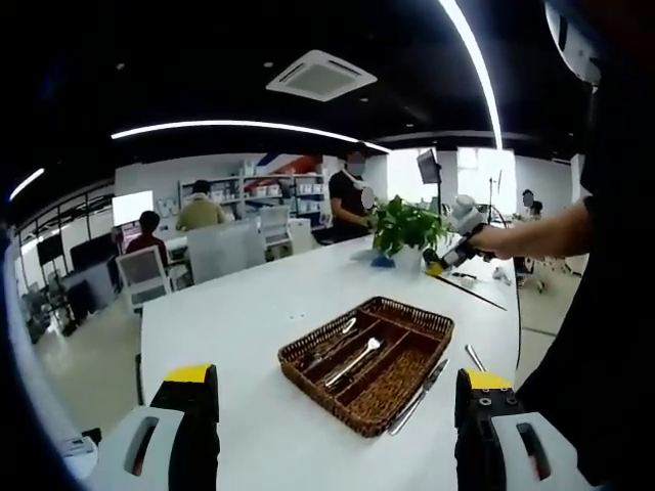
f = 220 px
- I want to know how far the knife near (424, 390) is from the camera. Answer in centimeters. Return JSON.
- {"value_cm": 34.5}
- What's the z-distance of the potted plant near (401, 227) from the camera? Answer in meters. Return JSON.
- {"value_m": 0.863}
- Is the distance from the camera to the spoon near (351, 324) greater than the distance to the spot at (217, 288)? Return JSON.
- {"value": false}
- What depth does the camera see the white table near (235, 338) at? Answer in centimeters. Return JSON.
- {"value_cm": 52.3}
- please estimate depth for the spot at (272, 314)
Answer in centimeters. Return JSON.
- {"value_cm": 64.5}
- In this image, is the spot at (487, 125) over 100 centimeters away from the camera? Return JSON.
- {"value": true}
